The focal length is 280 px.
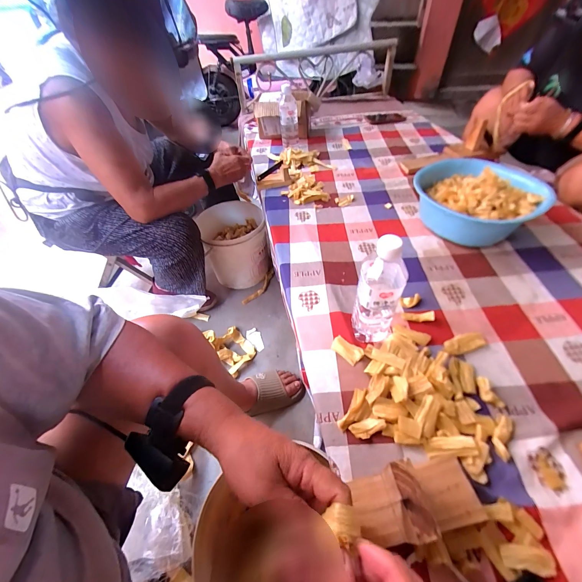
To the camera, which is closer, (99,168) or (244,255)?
(99,168)

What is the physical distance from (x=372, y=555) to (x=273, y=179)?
2.914ft

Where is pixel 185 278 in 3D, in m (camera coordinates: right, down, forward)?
(-0.342, -0.042, 0.914)

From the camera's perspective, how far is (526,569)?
0.303 m

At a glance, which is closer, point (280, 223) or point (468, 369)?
point (468, 369)

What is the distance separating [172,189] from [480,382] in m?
0.785

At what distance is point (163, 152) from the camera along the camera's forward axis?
102.7 centimetres

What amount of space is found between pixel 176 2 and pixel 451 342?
2453 millimetres

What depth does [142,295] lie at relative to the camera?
978 millimetres

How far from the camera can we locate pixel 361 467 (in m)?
0.382

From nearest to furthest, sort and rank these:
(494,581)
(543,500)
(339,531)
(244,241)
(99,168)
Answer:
(339,531), (494,581), (543,500), (99,168), (244,241)

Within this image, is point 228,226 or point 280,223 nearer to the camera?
point 280,223

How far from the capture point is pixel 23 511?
0.671 ft

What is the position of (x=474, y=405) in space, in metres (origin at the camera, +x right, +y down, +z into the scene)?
(0.274, 0.170, 0.419)

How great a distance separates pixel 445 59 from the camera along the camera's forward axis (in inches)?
70.72

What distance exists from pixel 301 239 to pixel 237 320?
43.2 centimetres

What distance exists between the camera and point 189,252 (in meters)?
0.771

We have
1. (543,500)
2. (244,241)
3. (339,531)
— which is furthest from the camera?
(244,241)

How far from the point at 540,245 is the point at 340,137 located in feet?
2.425

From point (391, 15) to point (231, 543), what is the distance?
2.233 meters

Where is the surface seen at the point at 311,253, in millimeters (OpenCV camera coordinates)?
(48, -90, 669)

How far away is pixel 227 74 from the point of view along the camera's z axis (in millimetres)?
1976

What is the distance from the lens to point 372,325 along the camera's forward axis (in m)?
0.469
